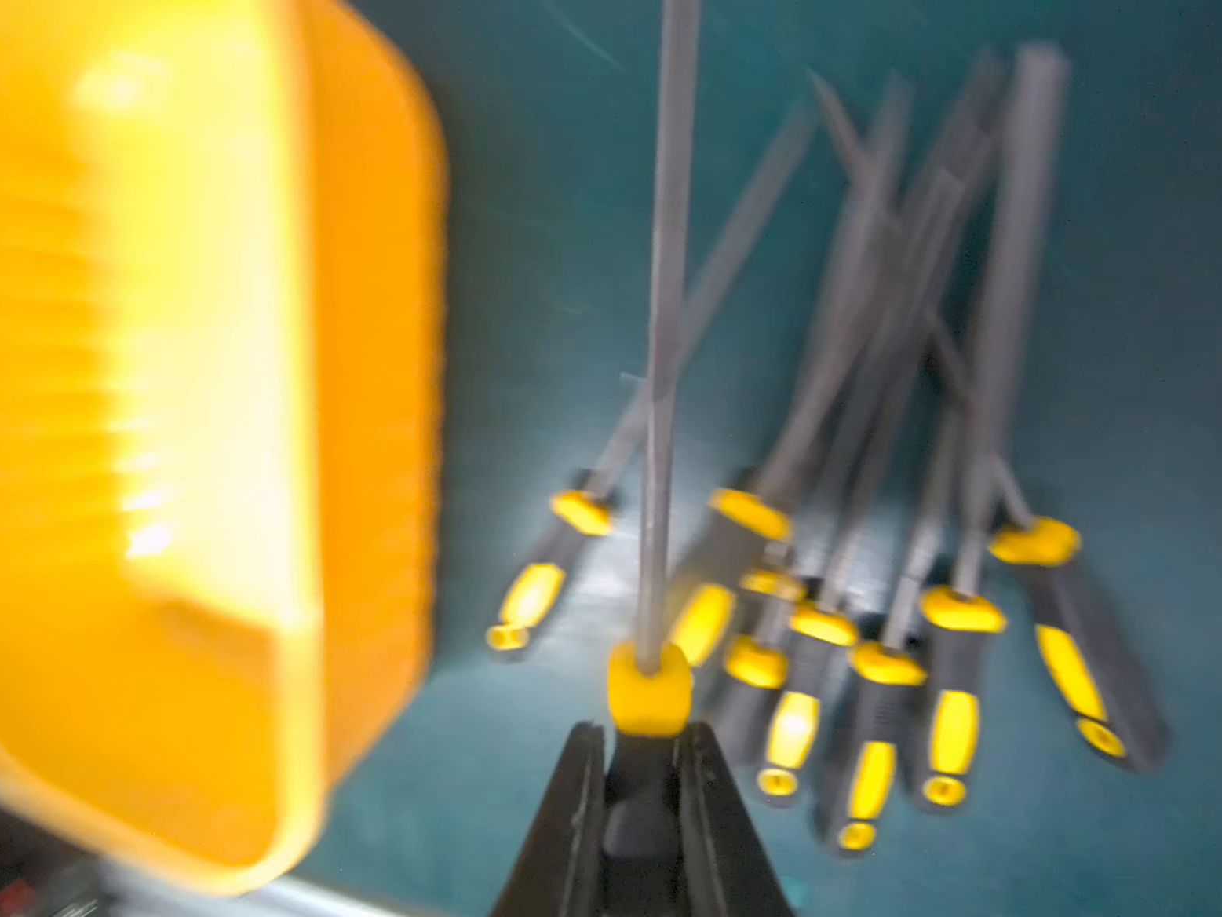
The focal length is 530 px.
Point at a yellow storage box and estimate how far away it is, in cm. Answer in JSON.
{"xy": [155, 181], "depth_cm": 19.7}
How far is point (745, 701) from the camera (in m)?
0.155
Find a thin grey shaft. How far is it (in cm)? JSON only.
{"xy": [751, 213], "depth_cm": 14.7}
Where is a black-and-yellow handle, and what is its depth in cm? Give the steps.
Position in the image: (1092, 662)
Endpoints: (1026, 528), (1146, 771)
Size in pixels = sqrt((1146 - 1026)**2 + (771 - 528)**2) = 271 px
Physical size ~ 6.8 cm
Distance = focal length * physical size / size in pixels = 530 * 6.8 / 271 = 13.3 cm
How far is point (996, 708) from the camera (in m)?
0.152
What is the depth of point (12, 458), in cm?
19.4
